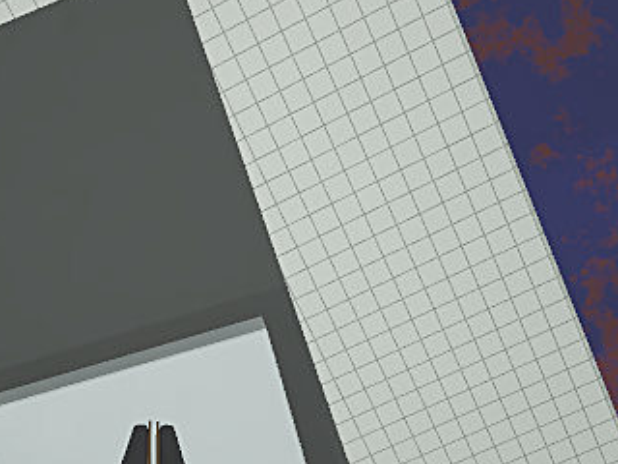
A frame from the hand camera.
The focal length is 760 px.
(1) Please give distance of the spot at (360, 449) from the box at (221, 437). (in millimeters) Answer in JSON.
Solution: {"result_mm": 74}
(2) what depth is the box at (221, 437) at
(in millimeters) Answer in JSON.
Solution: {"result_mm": 343}
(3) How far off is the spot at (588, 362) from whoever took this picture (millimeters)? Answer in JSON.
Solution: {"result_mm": 390}
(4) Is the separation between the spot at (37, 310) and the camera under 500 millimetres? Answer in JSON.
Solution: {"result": true}
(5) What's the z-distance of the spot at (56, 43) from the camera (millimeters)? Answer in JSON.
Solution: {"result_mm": 322}
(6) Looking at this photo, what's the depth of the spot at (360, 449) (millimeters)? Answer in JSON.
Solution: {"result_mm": 379}
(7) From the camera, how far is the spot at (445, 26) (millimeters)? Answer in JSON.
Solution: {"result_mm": 351}
